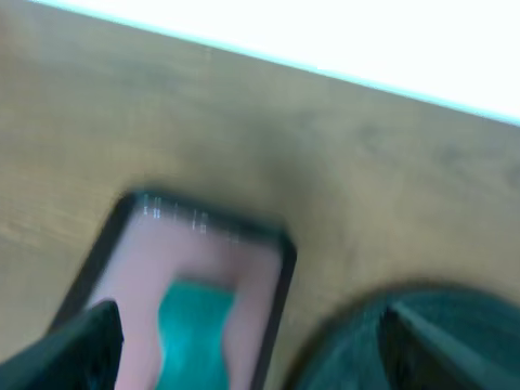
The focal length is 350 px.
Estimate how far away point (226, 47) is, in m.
0.509
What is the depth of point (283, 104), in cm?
47.2
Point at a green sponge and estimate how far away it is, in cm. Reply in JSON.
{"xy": [196, 303], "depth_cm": 32.1}
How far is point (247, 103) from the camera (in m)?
0.468
